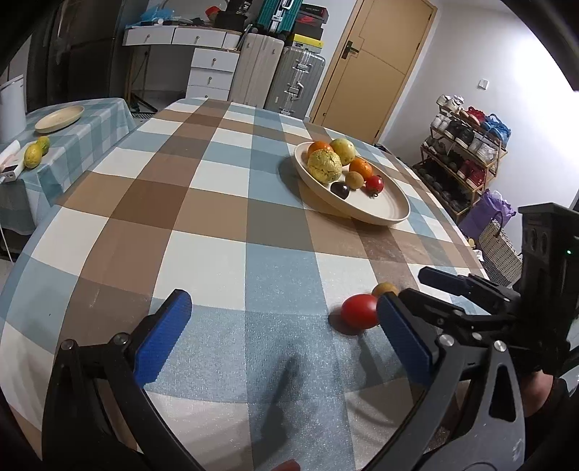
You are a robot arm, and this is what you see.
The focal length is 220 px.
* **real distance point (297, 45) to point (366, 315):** 2255 mm.
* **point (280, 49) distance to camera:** 1494 mm.
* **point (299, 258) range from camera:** 229 mm.
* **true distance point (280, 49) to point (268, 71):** 240 mm.
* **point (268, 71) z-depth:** 1642 mm.
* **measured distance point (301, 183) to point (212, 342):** 268 mm.
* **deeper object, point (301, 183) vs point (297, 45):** Point (297, 45).
